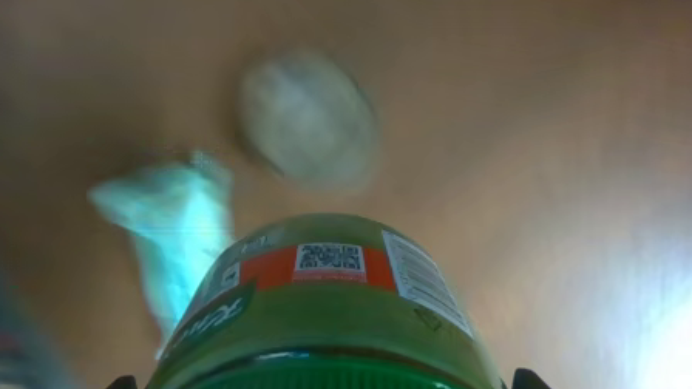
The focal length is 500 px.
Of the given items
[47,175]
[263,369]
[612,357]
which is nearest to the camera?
[263,369]

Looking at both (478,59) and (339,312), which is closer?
(339,312)

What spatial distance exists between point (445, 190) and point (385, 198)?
0.042 m

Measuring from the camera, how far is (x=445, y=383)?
0.063 meters

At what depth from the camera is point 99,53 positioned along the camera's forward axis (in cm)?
38.5

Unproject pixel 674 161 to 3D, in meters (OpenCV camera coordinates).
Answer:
(0.216, -0.022, 0.337)

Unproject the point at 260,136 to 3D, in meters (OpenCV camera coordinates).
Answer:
(-0.063, -0.042, 0.367)

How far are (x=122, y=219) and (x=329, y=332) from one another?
342 mm

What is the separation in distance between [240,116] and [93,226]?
0.141 m

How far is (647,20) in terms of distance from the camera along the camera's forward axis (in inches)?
13.59

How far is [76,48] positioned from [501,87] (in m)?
0.322

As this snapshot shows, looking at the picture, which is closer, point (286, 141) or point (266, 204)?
point (286, 141)

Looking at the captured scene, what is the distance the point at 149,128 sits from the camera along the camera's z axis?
1.235 ft

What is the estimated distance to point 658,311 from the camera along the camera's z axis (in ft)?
1.083

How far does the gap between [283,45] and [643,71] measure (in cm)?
24.7

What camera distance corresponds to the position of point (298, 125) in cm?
33.0

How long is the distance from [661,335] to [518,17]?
23.3 cm

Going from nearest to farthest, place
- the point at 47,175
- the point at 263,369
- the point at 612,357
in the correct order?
the point at 263,369
the point at 612,357
the point at 47,175

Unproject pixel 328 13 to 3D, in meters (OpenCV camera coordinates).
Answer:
(-0.013, -0.131, 0.368)

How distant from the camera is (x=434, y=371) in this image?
0.064 m

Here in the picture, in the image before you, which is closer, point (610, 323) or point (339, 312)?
point (339, 312)

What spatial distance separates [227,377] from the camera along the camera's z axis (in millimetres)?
61

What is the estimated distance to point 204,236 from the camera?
1.052 feet
